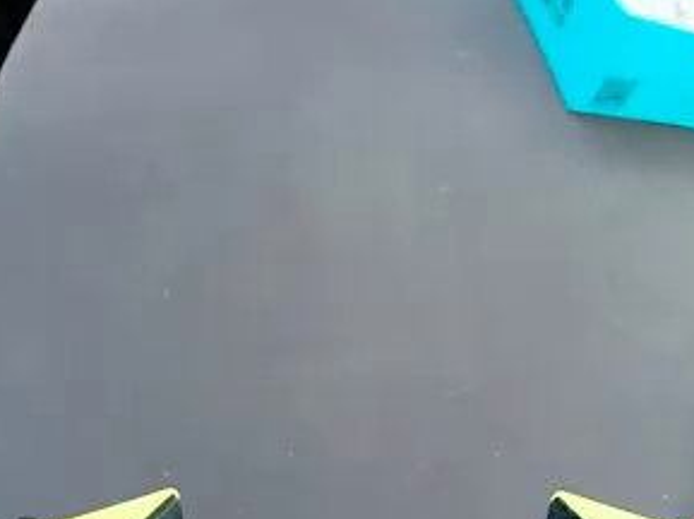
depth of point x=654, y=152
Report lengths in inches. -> Point x=654, y=152 sits about 18.2 in away.
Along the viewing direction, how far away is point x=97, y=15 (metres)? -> Close to 0.534 m.
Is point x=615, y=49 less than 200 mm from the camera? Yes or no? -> No
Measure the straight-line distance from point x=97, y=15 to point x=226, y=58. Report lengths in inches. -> 8.8 in
